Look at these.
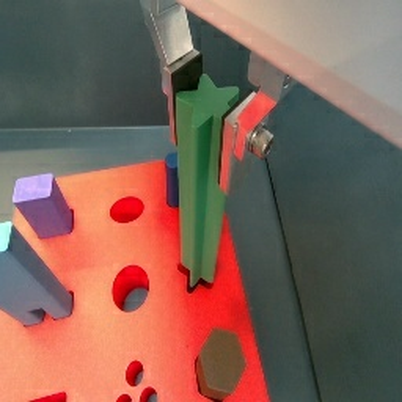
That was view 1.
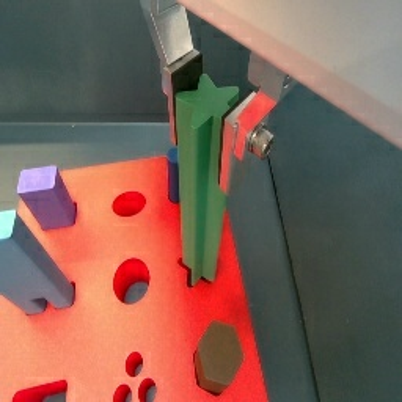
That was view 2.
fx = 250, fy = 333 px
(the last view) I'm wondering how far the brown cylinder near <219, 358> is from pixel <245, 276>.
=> 13.9 centimetres.
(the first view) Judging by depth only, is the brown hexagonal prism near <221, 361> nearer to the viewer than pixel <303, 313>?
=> Yes.
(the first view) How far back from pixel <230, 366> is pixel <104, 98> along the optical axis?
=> 19.5 centimetres.
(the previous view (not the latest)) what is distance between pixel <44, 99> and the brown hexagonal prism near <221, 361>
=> 36.0 centimetres.
